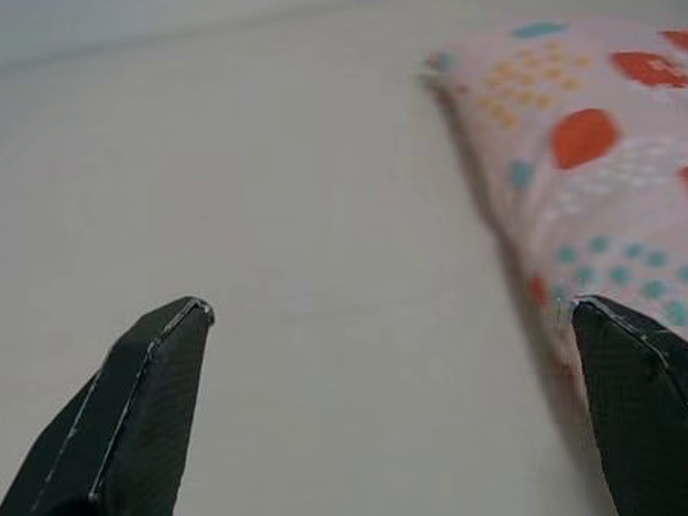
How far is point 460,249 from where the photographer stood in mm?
548

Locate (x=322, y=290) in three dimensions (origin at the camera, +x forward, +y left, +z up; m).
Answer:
(0.525, 0.017, -0.028)

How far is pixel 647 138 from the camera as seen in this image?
1.532 ft

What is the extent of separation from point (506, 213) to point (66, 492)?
0.486 metres

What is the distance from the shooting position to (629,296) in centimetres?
38.3

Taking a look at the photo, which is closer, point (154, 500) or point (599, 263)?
point (154, 500)

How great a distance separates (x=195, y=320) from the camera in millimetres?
106

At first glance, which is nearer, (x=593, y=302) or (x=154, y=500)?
(x=154, y=500)

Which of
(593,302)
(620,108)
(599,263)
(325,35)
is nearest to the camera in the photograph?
(593,302)

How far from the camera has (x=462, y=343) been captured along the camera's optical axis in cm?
47.5

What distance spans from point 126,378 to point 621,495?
0.233 ft

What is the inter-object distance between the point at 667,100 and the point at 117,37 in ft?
2.335

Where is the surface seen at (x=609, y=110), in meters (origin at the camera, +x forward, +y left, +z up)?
(0.497, -0.210, 0.116)

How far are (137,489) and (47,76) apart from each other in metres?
0.893

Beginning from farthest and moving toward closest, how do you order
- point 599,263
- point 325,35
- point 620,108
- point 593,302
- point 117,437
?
point 325,35
point 620,108
point 599,263
point 593,302
point 117,437

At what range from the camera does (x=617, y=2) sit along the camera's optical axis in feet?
2.976

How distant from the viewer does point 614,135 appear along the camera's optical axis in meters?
0.477

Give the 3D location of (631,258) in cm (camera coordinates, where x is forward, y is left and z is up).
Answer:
(40.2, -18.3, -0.1)

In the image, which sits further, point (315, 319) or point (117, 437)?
point (315, 319)

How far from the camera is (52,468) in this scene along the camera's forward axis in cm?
7.0

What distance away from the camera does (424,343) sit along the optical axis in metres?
0.478

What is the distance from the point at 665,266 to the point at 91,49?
2.612 feet
